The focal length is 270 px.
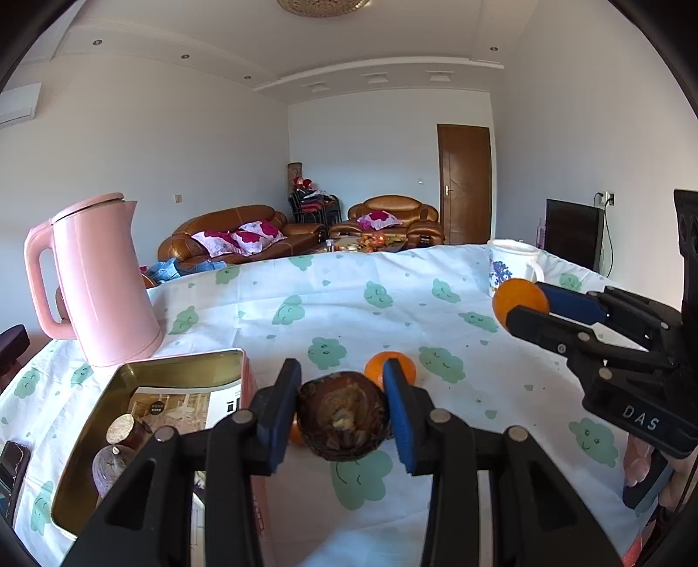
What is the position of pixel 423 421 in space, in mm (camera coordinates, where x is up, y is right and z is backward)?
(-39, 26, -76)

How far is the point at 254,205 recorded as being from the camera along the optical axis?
10.723 feet

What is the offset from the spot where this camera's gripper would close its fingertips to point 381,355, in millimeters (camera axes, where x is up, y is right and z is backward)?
(-17, 36, -104)

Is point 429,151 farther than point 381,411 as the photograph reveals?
Yes

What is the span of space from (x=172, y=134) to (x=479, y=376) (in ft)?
10.601

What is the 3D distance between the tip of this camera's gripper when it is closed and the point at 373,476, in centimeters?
9.3

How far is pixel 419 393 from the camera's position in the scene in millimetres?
91

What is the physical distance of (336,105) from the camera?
368.2cm

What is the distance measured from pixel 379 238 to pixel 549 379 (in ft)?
6.670

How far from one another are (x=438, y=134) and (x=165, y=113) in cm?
380.6

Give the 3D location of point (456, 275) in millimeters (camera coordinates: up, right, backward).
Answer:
(43, 213, -461)

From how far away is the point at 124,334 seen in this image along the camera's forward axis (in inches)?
10.29

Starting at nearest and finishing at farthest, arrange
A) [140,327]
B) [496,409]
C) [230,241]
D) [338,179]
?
[496,409], [140,327], [230,241], [338,179]

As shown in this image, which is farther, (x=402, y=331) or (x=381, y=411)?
(x=402, y=331)

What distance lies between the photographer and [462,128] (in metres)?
3.277

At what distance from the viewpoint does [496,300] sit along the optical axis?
0.143m

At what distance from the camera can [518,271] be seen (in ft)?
1.175

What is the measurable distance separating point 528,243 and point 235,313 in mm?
3272

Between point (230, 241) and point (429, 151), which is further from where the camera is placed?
point (429, 151)

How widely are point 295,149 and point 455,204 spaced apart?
114.53 inches

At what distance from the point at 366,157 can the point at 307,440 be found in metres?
4.497

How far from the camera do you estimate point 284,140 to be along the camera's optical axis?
13.193ft

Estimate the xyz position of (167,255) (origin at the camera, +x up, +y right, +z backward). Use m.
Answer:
(0.400, -1.613, -2.075)

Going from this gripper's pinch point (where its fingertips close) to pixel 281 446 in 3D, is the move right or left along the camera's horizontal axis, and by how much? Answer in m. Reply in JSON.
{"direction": "left", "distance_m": 0.019}

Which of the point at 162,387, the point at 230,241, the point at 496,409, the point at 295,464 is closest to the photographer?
the point at 295,464

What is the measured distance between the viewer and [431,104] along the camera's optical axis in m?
3.258

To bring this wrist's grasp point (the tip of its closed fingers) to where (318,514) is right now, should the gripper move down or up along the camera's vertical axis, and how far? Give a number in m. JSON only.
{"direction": "down", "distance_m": 0.101}
